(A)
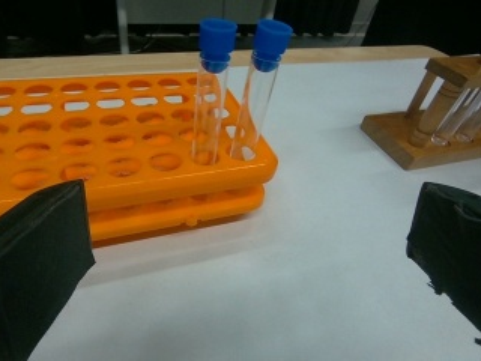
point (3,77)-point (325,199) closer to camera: point (325,199)
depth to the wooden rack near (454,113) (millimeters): 285
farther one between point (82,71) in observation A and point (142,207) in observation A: point (82,71) in observation A
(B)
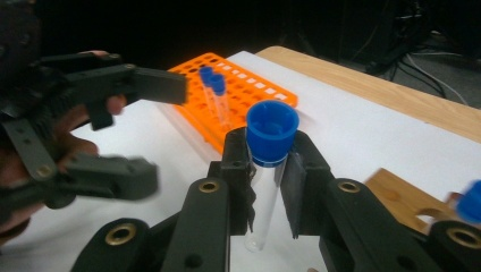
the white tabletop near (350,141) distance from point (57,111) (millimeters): 309
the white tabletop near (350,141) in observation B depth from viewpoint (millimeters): 319
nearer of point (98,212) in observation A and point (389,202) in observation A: point (98,212) in observation A
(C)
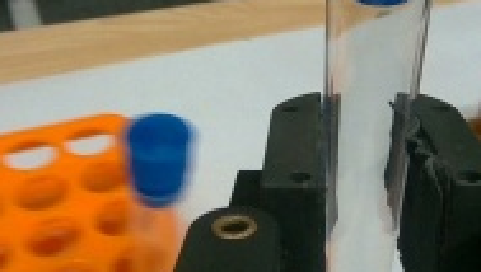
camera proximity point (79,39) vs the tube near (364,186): tube near (364,186)
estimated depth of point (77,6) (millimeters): 1705
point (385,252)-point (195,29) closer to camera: point (385,252)
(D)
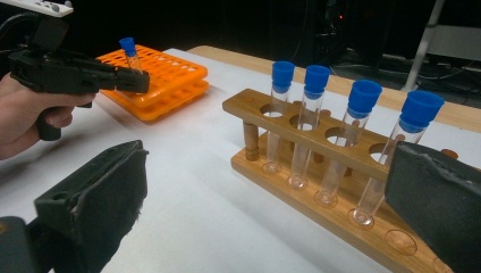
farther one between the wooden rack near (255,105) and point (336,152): wooden rack near (255,105)
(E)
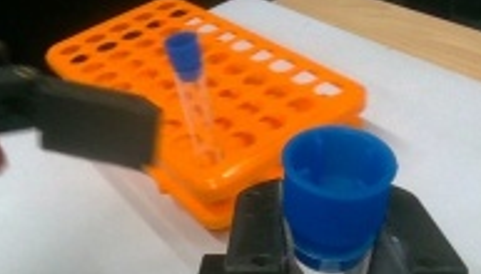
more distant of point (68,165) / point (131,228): point (68,165)
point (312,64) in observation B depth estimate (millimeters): 528
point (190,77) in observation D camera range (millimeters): 371
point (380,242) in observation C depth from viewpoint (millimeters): 84
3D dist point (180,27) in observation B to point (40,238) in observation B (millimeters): 1004
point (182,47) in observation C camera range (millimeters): 427
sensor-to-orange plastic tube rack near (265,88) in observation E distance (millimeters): 346
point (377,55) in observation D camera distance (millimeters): 1487
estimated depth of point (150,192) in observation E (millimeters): 360
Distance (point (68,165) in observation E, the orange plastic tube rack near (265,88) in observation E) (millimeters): 160
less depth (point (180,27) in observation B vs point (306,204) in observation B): point (306,204) in observation B
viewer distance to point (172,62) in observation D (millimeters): 425
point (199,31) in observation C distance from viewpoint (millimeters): 447
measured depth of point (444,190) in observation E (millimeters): 314
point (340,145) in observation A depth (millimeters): 306
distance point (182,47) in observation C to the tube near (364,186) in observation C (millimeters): 363
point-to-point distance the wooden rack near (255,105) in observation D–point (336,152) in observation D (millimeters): 82
